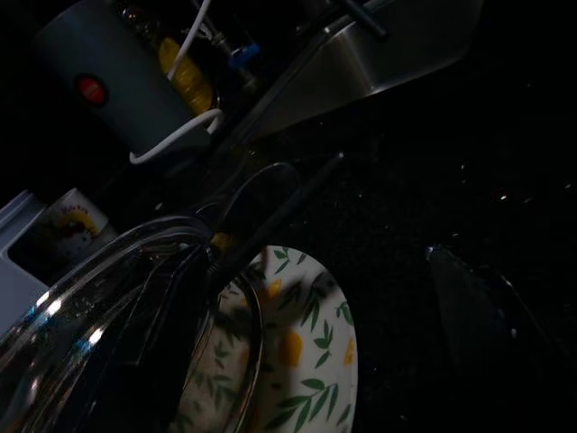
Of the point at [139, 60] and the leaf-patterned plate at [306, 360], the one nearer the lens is the leaf-patterned plate at [306, 360].
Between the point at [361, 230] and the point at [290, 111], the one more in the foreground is the point at [361, 230].
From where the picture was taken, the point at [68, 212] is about 0.44 m away.
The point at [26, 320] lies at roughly 0.20 m from the camera.
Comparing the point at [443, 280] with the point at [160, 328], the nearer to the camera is the point at [160, 328].
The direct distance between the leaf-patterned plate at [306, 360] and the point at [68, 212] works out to 0.40 m.
